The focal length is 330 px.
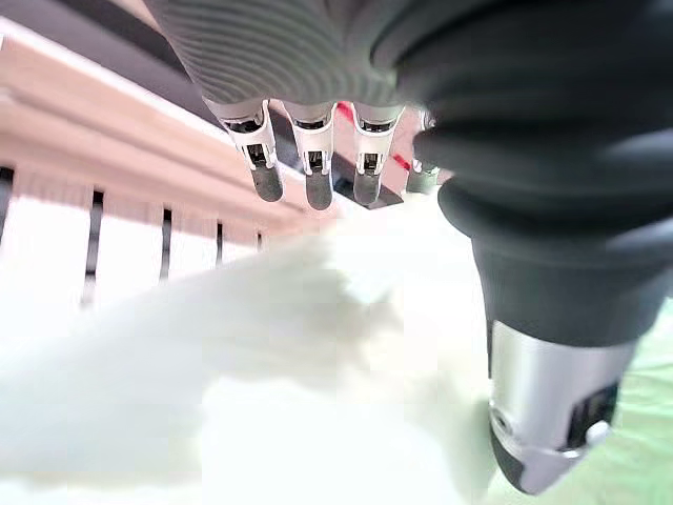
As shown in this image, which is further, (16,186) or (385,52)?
(16,186)

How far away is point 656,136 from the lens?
0.048 meters

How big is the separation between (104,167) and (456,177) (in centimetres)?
45.3

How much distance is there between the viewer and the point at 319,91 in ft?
0.264

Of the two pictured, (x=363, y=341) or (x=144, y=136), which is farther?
(x=144, y=136)

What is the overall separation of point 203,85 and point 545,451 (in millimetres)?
129

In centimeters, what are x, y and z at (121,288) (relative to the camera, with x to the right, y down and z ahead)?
(-25.6, 1.9, 38.1)

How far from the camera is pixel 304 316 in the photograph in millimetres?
134

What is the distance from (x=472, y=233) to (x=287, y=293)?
8.4cm

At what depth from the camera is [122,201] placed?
39.9cm

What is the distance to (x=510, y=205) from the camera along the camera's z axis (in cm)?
6.2

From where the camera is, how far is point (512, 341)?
7.7 cm

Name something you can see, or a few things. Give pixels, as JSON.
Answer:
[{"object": "pale cabbage", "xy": [263, 357]}]

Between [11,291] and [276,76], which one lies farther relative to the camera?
[11,291]

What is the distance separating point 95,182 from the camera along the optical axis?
378mm

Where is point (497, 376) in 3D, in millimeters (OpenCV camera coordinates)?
(40, 27, 86)

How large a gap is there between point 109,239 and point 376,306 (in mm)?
373

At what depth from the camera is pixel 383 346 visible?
0.425 ft
